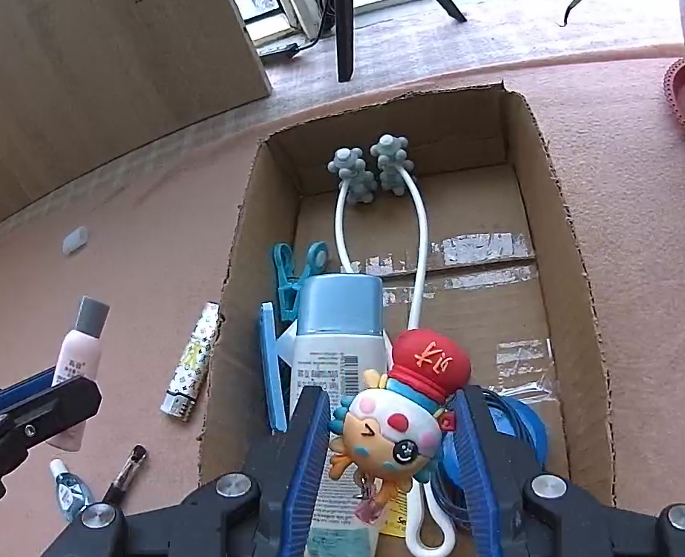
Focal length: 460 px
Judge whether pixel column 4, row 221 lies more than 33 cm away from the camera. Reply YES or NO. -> YES
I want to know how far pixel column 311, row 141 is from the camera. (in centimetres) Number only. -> 29.3
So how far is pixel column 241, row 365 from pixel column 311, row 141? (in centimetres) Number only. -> 15.1
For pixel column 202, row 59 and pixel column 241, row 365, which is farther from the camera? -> pixel column 202, row 59
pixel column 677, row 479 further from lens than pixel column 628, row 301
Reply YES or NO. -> NO
